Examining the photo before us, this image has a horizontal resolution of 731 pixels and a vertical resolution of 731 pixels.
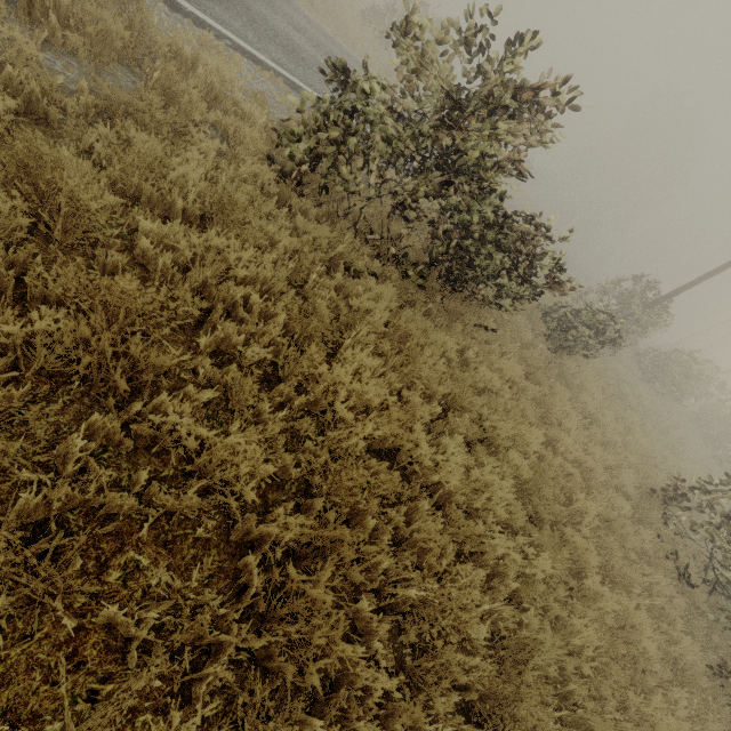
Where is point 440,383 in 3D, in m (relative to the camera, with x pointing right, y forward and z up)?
(1.16, 5.64, -0.27)

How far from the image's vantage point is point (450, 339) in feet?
19.6

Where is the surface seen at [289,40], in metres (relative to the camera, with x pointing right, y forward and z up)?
(-1.91, 9.19, 8.17)

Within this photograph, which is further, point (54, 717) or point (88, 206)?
point (88, 206)

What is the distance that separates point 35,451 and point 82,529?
565mm

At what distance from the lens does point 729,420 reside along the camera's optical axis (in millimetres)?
24453

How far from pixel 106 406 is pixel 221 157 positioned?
407 centimetres

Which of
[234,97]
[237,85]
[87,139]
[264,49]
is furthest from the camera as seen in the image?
[264,49]

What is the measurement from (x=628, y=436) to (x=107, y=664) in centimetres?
1293

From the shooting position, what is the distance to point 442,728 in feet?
9.16

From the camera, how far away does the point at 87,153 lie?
12.2 ft

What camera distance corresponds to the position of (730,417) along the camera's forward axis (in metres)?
23.5

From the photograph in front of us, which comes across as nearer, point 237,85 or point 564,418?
point 237,85

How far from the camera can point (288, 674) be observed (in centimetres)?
226

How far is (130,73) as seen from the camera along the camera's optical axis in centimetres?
460

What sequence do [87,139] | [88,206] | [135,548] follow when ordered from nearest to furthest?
[135,548]
[88,206]
[87,139]

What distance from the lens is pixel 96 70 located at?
4.22m

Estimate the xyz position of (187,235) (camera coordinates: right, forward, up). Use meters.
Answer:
(-1.73, 3.57, 1.26)

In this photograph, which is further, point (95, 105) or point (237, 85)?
point (237, 85)

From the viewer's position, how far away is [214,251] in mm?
3604

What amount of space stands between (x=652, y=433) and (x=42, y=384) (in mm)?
17688

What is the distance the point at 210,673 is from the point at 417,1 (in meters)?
6.76

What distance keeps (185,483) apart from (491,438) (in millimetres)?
4383
